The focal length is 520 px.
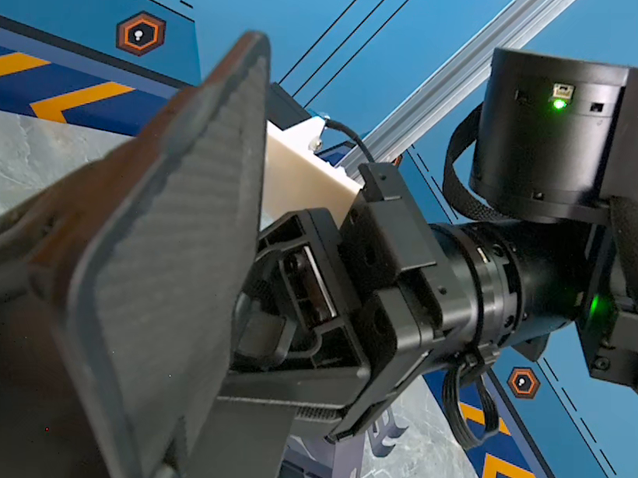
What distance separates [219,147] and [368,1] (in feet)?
1.79

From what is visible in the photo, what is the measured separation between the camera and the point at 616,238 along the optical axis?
199 mm

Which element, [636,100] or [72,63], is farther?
[72,63]

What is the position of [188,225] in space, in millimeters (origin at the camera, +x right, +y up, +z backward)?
(-22, 2, -93)

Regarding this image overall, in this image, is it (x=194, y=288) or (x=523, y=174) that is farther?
(x=523, y=174)

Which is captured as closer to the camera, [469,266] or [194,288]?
[194,288]

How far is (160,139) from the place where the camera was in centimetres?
8.4

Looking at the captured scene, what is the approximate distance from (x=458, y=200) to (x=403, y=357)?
10.7cm

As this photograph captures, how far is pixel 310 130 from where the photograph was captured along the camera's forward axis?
239 mm

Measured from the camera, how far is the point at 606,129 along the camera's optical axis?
0.19 m

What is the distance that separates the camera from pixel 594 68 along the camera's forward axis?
0.18 m

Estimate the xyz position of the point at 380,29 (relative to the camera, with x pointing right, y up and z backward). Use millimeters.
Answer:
(77, 238, -635)

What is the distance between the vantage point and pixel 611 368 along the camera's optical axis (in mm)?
206

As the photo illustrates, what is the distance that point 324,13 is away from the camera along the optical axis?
22.46 inches

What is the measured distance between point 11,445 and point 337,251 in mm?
108

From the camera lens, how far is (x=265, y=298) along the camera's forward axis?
18.9 cm

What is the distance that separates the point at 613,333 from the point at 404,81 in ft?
2.03

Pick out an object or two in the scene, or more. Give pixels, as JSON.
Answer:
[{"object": "phone stand", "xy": [159, 288]}]
